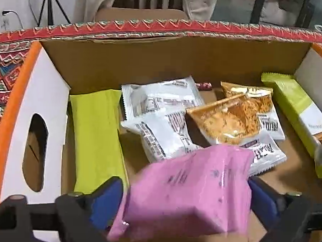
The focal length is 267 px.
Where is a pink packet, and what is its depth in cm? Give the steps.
Position in the image: (187, 192)
Edge pixels: (127, 196), (250, 188)
Size in the image = √((250 − 127)² + (196 − 188)²) = 123 px
Physical size ≈ 6.3 cm
Depth = focal length × physical size ÷ size in the image = 267 × 6.3 ÷ 123 = 13.7 cm
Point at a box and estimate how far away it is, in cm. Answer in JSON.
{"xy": [19, 105], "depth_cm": 16.4}
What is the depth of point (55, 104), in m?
0.226
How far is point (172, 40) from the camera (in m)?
0.265
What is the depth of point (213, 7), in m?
1.084
